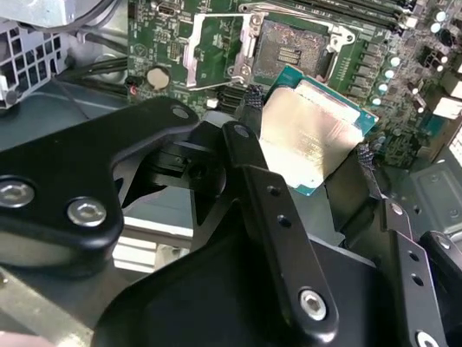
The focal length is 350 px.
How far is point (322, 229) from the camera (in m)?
0.276
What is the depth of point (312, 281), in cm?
6.7
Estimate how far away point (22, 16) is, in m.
0.216
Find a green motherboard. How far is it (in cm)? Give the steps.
Location: (220, 30)
Opposite edges: (129, 60), (436, 60)
Span in the image = 436 − 129 = 307 px
Real span ≈ 27.6 cm
Distance = focal length × real span / span in the image = 350 × 27.6 / 307 = 31.5 cm
